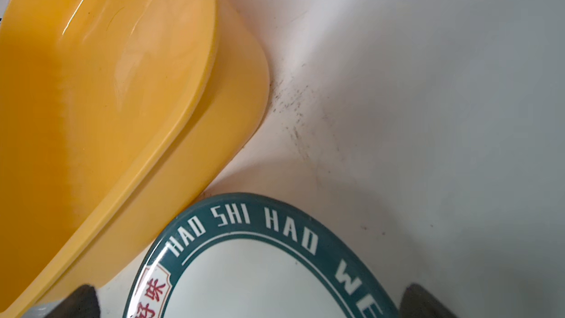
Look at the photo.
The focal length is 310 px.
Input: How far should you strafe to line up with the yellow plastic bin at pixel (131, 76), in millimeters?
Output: left: 107
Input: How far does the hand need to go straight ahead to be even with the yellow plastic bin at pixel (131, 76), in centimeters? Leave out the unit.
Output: 21.3
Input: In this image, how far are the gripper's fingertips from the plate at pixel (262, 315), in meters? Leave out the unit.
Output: 0.075
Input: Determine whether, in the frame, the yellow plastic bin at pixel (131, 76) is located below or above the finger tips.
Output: above
